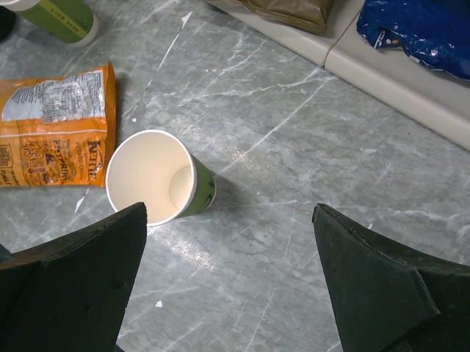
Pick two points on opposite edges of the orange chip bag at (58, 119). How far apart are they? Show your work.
True size ≈ 14.7 cm
Edges: (58, 78), (58, 185)
Apparent size = 185 − 78 = 107 px
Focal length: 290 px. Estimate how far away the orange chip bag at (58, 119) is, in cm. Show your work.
Distance from the camera = focal length × true size / apparent size = 290 × 14.7 / 107 = 39.8 cm
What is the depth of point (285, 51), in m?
0.367
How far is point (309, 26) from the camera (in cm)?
31.8
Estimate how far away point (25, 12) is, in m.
0.354
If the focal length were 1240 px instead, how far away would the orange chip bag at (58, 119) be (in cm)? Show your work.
Distance from the camera = focal length × true size / apparent size = 1240 × 14.7 / 107 = 170.4 cm
